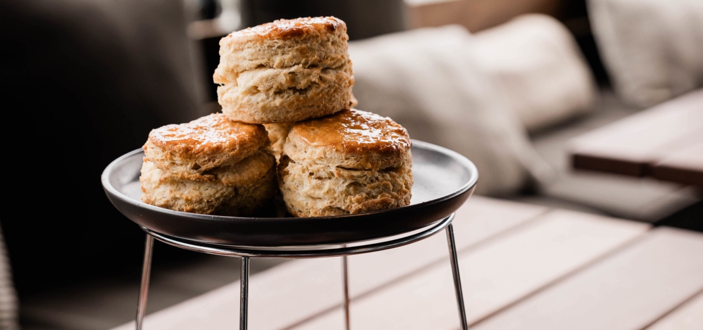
In real life, the round serving plate is about 18.6 centimetres long.
